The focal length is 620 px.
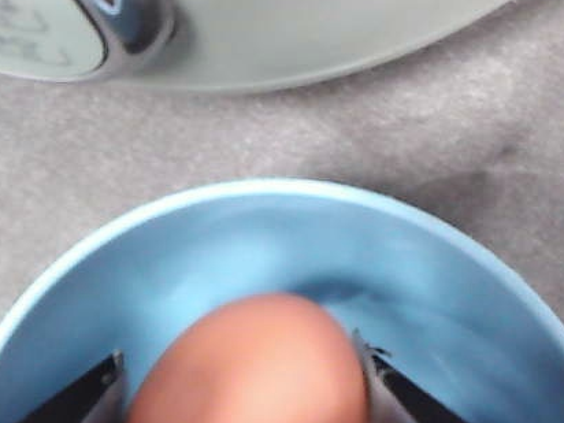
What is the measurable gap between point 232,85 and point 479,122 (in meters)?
0.072

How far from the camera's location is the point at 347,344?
11.7 cm

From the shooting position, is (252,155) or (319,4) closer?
(319,4)

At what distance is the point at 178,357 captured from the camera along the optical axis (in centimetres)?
10.9

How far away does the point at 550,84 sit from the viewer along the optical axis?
0.171 meters

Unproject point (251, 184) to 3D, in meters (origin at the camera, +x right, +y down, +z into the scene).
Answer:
(-0.006, -0.005, 0.112)

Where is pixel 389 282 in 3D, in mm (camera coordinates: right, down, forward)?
(23, 15, 133)

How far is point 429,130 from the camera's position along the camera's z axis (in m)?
0.170

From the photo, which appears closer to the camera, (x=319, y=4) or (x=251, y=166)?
(x=319, y=4)

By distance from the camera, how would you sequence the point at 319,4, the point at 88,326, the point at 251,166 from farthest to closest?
the point at 251,166 > the point at 88,326 > the point at 319,4

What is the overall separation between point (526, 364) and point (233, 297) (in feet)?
0.207

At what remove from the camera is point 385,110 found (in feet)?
0.563

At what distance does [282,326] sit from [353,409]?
19 millimetres

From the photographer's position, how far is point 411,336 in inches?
5.62

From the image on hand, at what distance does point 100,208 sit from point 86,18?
0.087 m

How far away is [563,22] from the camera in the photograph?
0.173 metres

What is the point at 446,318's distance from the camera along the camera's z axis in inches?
5.15
